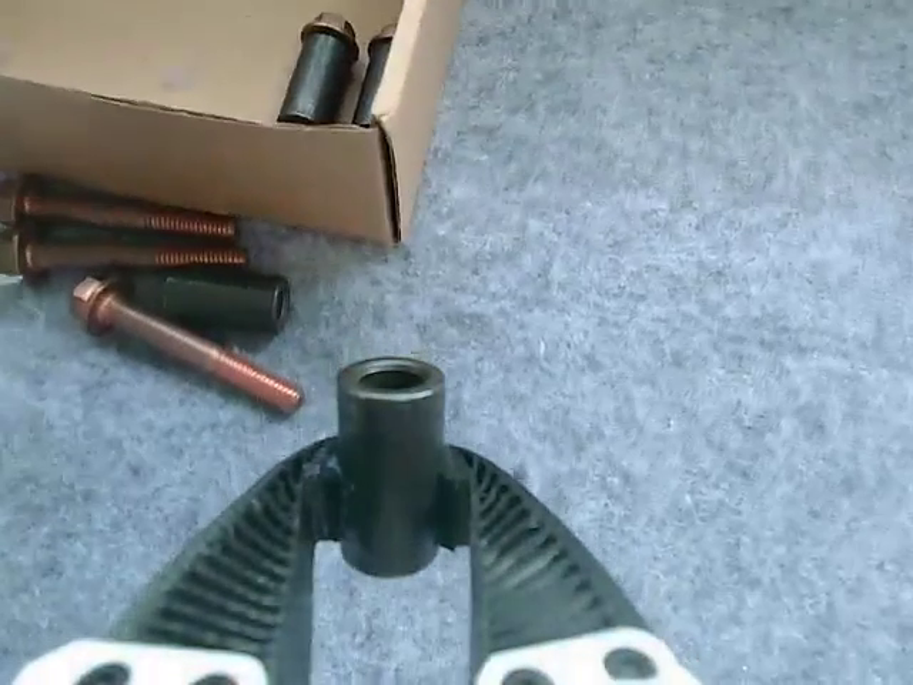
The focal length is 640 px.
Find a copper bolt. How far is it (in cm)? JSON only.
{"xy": [100, 307], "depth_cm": 20.3}
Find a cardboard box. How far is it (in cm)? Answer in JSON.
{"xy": [137, 120], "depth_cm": 16.0}
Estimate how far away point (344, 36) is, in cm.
21.6
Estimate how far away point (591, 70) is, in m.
0.24
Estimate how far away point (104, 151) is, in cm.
17.9
